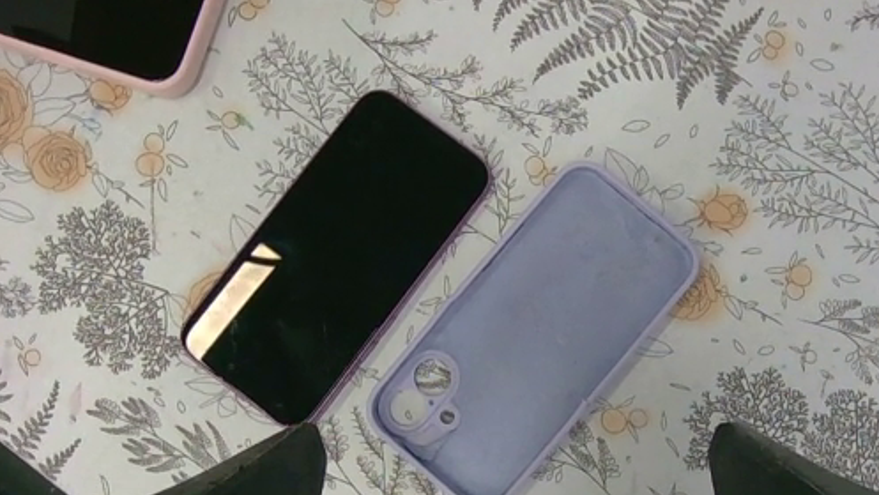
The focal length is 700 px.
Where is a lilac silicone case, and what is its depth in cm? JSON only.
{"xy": [570, 294], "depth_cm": 30.7}
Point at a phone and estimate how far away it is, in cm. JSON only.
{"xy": [349, 241], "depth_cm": 30.4}
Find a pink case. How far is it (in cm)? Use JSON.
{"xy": [181, 82], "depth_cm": 31.0}
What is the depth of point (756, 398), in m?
0.308
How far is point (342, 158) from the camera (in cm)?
30.5
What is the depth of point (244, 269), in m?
0.303
